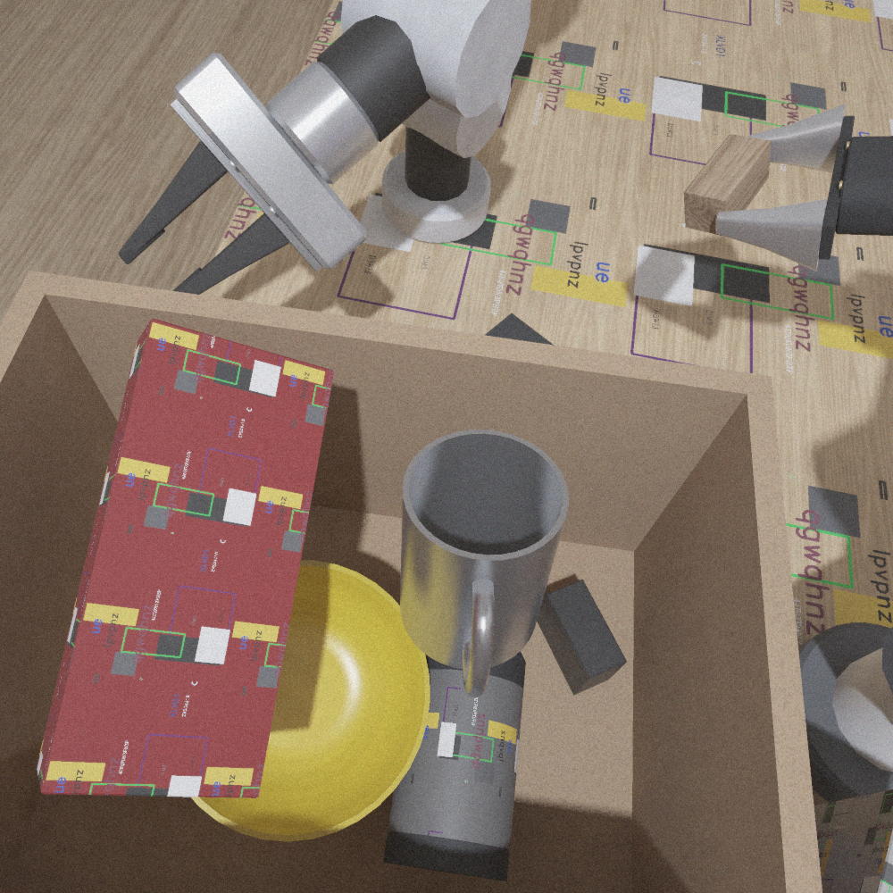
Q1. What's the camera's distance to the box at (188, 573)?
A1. ~32.7 cm

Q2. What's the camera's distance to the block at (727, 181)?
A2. ~45.3 cm

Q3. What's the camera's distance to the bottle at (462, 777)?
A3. ~41.8 cm

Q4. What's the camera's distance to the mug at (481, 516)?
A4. ~45.0 cm

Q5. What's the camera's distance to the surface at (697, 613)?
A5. ~43.8 cm

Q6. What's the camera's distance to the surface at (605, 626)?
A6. ~51.6 cm

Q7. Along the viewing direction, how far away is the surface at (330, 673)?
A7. ~46.4 cm

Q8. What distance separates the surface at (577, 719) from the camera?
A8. ~53.4 cm

